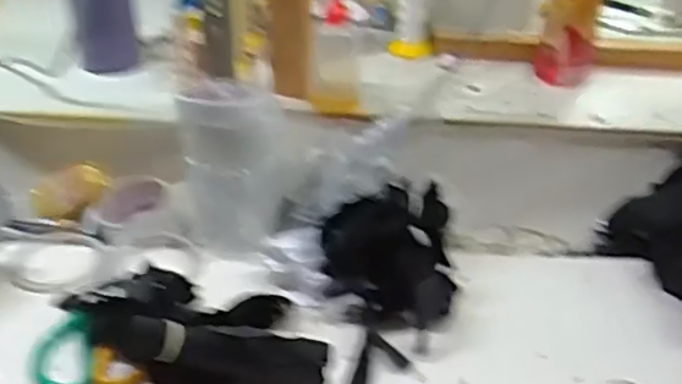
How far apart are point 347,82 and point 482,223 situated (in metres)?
0.229

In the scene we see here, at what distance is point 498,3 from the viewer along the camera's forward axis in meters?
1.008

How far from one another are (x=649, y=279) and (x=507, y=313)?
0.180 metres

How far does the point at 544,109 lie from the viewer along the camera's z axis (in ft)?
2.940

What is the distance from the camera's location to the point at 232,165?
2.449 feet

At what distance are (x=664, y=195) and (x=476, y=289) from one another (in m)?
0.257

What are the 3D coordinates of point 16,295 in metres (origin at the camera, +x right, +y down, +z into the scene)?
(-0.311, 0.102, 0.691)

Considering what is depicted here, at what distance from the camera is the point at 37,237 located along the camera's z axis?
2.634ft

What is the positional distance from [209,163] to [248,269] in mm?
118

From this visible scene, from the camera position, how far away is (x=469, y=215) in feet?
2.818

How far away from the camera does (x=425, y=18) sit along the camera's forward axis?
104.2 cm

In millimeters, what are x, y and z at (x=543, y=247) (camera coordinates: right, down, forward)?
(245, 69, 845)

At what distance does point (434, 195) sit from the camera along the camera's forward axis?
782 millimetres

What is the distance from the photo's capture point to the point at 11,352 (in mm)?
624

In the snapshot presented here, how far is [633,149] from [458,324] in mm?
332

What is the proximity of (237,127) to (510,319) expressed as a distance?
1.091 ft

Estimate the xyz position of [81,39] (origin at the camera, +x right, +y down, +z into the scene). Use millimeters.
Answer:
(-328, -188, 956)

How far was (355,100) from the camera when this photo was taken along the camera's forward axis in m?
0.852
